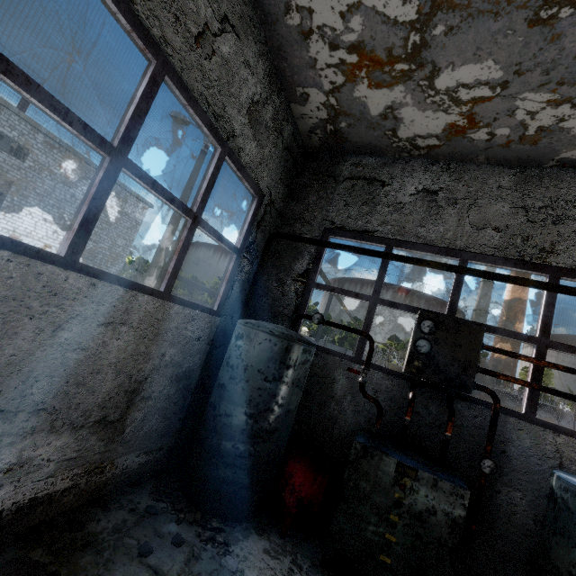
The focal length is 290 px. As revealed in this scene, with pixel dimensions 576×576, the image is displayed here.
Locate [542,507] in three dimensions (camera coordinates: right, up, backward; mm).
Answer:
(3497, -3014, -3961)

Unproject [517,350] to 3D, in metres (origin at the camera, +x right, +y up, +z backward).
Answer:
(46.13, -12.60, -58.00)

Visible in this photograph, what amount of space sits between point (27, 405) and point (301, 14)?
5694 mm

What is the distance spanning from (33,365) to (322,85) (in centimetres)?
563

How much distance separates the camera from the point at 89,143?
8.84 feet

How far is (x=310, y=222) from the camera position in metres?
6.26

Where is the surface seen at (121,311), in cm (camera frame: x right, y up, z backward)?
(-193, -28, -334)

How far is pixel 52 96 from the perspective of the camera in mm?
2340

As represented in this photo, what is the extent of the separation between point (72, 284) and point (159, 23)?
278 cm

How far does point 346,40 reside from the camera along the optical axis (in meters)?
4.13

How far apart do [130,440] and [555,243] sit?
23.5 ft

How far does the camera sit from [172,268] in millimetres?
3941

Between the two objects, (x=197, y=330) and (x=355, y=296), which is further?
(x=355, y=296)

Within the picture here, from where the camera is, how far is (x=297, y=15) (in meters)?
4.02

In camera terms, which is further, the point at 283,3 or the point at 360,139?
the point at 360,139

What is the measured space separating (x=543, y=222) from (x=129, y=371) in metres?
6.78

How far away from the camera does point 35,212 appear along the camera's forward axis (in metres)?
21.7

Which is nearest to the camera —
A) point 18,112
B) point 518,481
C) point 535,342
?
point 518,481

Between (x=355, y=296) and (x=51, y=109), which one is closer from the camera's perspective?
(x=51, y=109)

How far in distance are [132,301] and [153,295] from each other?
13.1 inches

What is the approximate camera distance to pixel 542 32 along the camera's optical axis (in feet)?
11.0

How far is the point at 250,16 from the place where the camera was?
408cm

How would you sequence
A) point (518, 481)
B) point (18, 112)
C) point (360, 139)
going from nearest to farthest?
point (518, 481), point (360, 139), point (18, 112)
